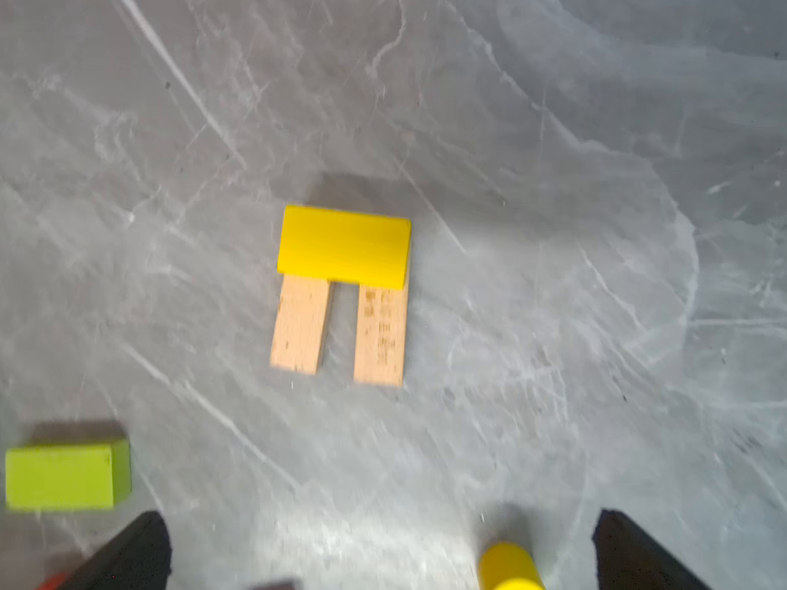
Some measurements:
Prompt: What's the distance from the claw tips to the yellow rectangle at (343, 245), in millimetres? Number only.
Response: 128

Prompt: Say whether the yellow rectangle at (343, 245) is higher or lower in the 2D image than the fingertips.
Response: higher

